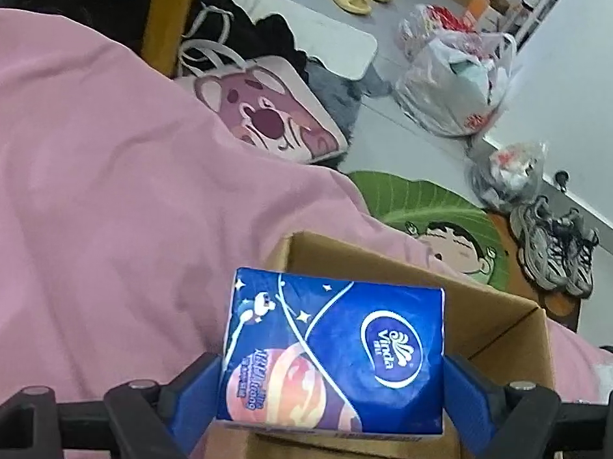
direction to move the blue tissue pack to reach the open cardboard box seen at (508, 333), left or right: right
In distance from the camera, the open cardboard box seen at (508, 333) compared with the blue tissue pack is farther.
